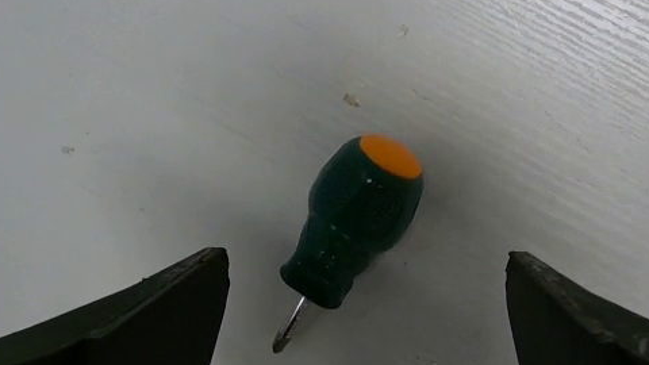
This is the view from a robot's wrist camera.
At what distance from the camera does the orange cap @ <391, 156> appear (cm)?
16.5
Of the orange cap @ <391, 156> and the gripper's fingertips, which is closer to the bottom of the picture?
the gripper's fingertips
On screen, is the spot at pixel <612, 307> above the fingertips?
no
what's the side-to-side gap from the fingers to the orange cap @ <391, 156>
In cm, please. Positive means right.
+0.8
